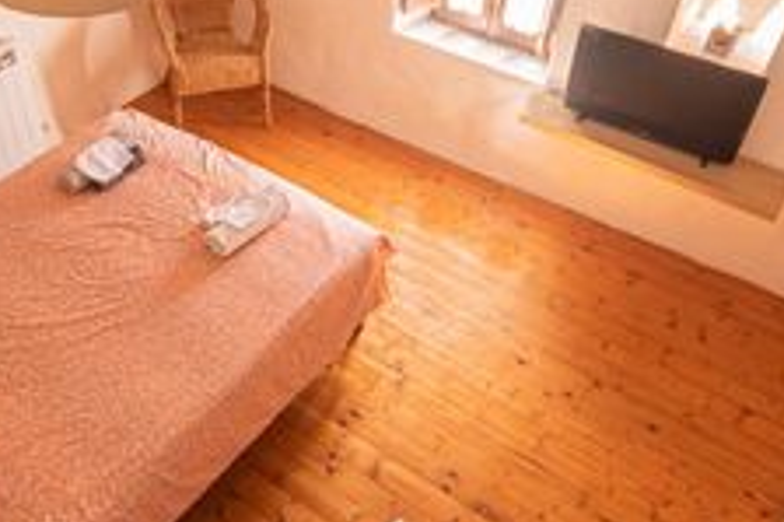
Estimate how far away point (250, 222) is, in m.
2.920
